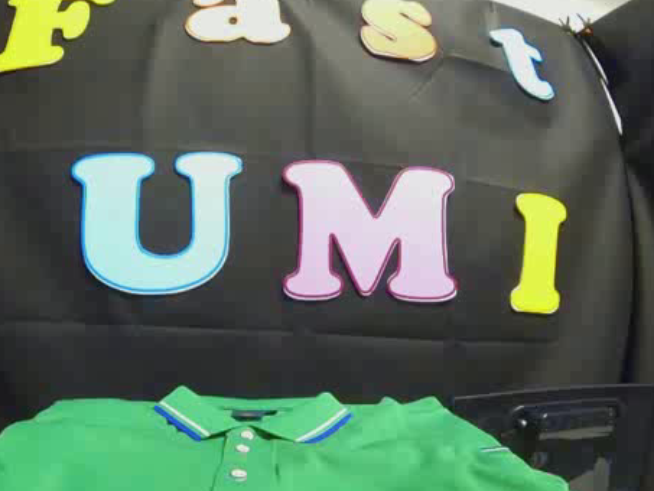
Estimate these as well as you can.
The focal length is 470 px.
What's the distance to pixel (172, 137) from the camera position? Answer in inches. ~36 in
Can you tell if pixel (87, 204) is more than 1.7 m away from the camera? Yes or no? no
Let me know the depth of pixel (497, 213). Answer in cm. ~105 cm
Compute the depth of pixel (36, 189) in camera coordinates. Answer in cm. ~84 cm
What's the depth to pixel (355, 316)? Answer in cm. ~95 cm
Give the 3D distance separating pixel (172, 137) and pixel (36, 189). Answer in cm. ~31 cm
